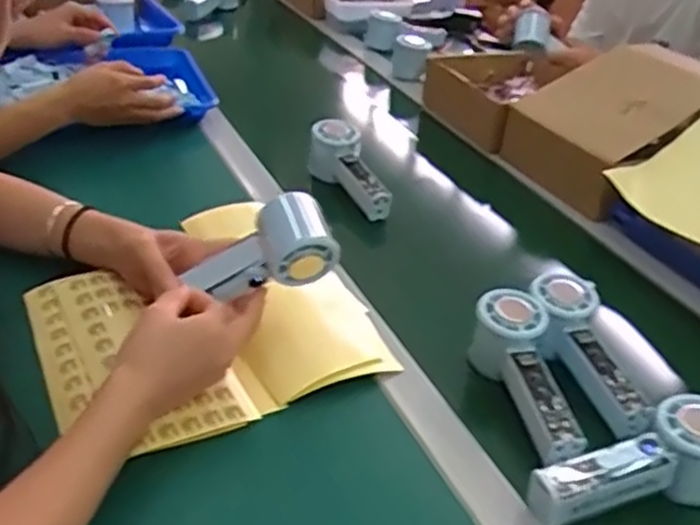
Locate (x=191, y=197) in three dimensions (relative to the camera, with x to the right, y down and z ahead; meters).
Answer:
(-0.231, -0.095, 1.102)

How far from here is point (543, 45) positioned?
1.209m

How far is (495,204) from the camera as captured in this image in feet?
3.349

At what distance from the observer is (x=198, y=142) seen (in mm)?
1021

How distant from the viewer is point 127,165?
980 mm

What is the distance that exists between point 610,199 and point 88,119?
609 millimetres

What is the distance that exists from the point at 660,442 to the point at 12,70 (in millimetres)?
913

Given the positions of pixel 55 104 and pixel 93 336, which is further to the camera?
pixel 55 104

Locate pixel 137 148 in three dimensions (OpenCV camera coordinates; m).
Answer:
(-0.272, -0.145, 0.965)

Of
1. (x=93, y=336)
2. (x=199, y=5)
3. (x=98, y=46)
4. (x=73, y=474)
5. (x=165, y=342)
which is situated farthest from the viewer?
(x=199, y=5)

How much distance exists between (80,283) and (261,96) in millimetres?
1158

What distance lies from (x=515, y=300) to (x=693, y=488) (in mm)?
193

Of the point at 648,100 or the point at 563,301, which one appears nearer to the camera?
the point at 563,301

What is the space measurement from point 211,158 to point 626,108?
55.5 cm

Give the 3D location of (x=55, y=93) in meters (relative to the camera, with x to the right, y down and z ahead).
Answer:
(-0.335, -0.192, 0.862)

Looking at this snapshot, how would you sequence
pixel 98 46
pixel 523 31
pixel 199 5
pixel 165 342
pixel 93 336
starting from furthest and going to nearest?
pixel 199 5, pixel 523 31, pixel 98 46, pixel 93 336, pixel 165 342

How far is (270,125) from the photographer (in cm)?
171.8

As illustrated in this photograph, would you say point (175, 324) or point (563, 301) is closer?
point (175, 324)

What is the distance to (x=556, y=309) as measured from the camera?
0.625 m

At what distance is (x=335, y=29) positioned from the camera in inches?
53.86

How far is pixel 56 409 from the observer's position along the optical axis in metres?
0.562

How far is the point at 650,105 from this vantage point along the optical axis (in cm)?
88.0

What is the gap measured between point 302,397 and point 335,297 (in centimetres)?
15.3
